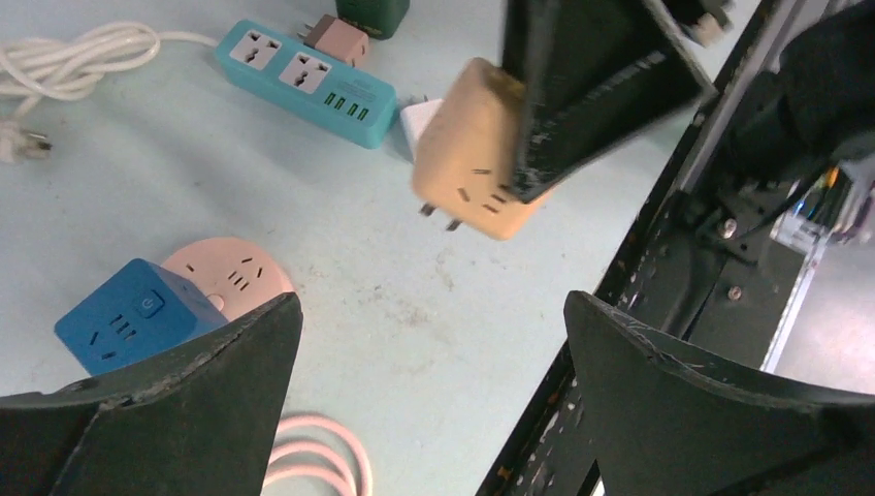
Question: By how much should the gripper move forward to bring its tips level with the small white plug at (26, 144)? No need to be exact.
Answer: 21 cm

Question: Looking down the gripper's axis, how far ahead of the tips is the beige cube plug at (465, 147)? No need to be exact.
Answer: 7 cm

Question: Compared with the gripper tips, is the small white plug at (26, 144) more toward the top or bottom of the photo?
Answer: top

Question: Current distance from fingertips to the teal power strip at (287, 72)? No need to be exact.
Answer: 31 cm

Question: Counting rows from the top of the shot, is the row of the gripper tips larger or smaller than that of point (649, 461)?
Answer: smaller

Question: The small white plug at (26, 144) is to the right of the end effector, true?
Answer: no

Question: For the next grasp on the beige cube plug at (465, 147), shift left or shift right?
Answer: right

